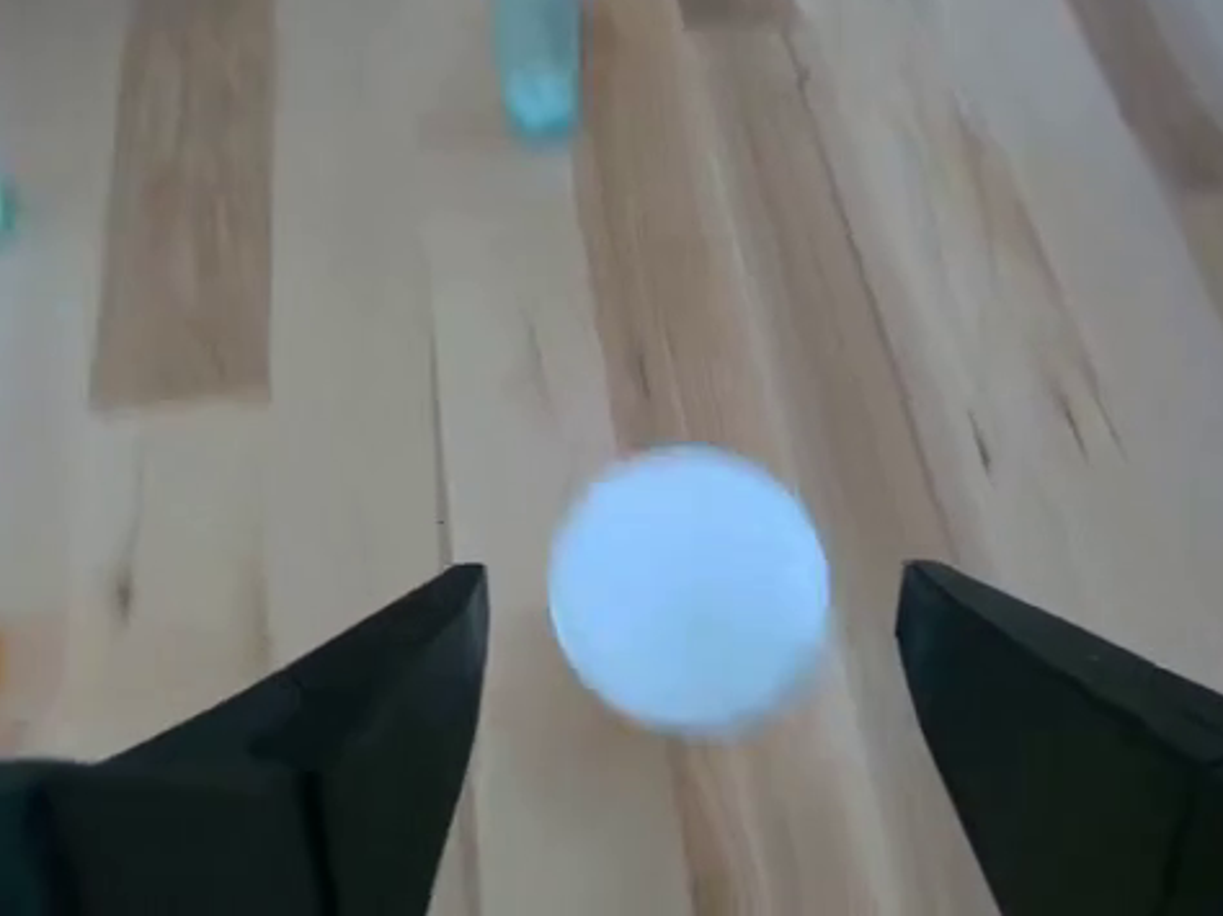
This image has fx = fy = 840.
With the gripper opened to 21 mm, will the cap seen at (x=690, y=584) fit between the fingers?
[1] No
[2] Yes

[1] No

